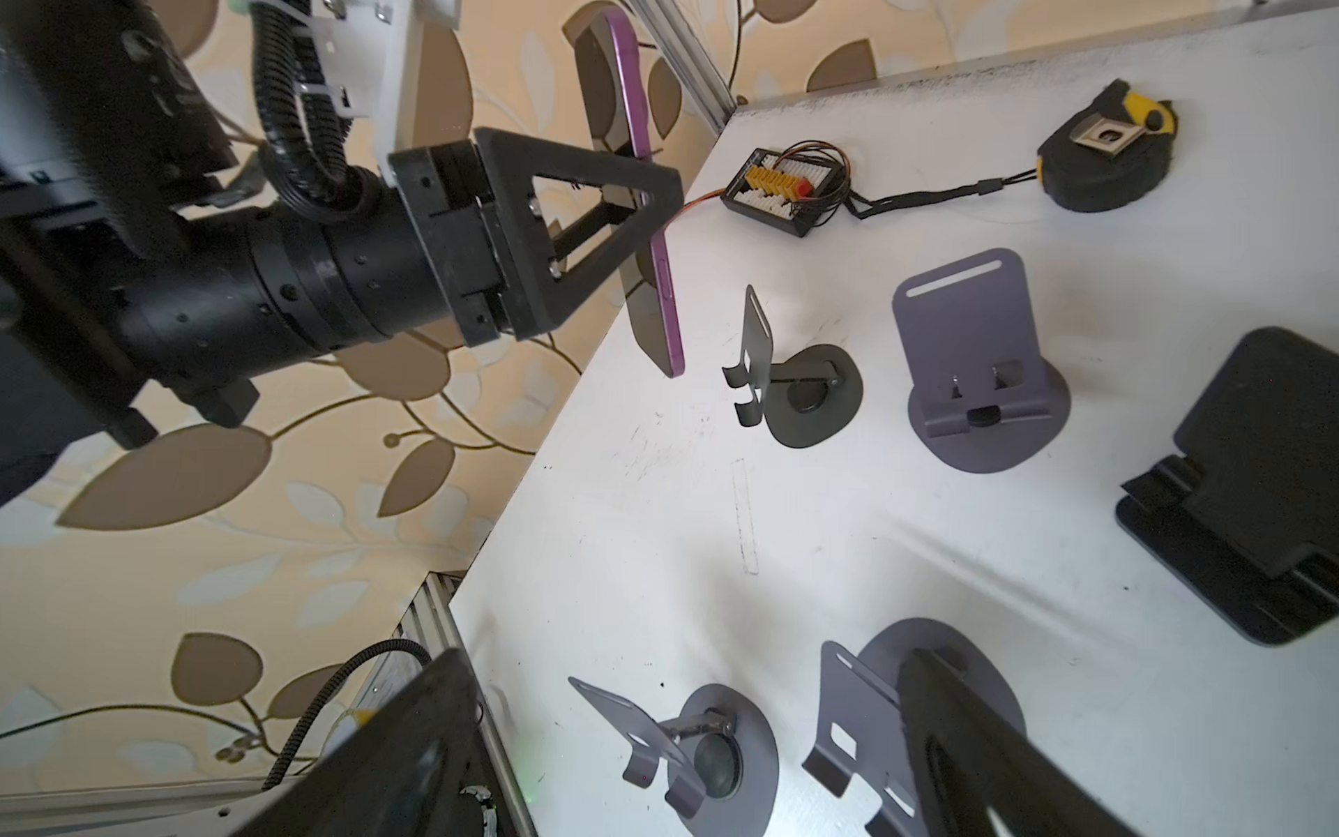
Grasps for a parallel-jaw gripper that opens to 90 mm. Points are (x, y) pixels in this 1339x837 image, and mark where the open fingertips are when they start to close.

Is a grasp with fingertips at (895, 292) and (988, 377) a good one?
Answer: Yes

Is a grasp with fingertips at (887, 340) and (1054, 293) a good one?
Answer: Yes

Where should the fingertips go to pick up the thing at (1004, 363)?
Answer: [[884, 335], [1064, 308]]

